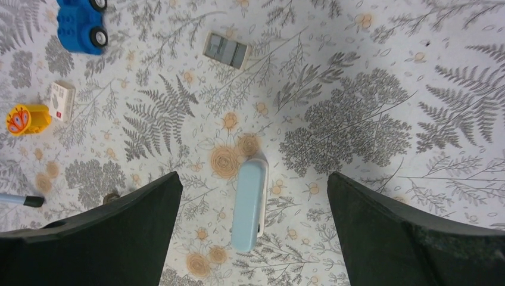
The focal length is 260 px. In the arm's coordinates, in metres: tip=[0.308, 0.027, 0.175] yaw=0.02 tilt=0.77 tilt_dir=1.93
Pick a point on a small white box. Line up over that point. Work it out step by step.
Small white box: pixel (62, 89)
Where the gripper would land: (299, 138)
Error right in the picture ≈ -0.358 m
Error up in the picture ≈ 0.068 m
Picture right, in the arm's axes = (cos(yaw), sin(yaw)) = (cos(0.02), sin(0.02)) = (1.000, 0.020)
Picture up, in the arm's axes = (-sin(yaw), cos(yaw)) = (-0.020, 1.000)
Move = error right × picture right + error up × picture up = -0.358 × (1.000, 0.020) + 0.068 × (-0.020, 1.000) = (-0.359, 0.061) m
Goal = tip + move = (0.308, 0.027) + (-0.359, 0.061) = (-0.051, 0.088) m
Length of the move = √((-0.359)² + 0.061²) = 0.364 m
Lined up to begin with (within 0.02 m)? 0.364 ≥ 0.02, so no
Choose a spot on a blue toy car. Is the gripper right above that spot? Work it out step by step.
Blue toy car: pixel (83, 37)
Where the gripper would land: (299, 138)
Error right in the picture ≈ -0.285 m
Error up in the picture ≈ 0.133 m
Picture right, in the arm's axes = (cos(yaw), sin(yaw)) = (cos(0.02), sin(0.02)) = (1.000, 0.020)
Picture up, in the arm's axes = (-sin(yaw), cos(yaw)) = (-0.020, 1.000)
Move = error right × picture right + error up × picture up = -0.285 × (1.000, 0.020) + 0.133 × (-0.020, 1.000) = (-0.288, 0.127) m
Goal = tip + move = (0.308, 0.027) + (-0.288, 0.127) = (0.020, 0.154) m
Length of the move = √((-0.288)² + 0.127²) = 0.315 m
Lined up (within 0.02 m)? 0.315 ≥ 0.02, so no
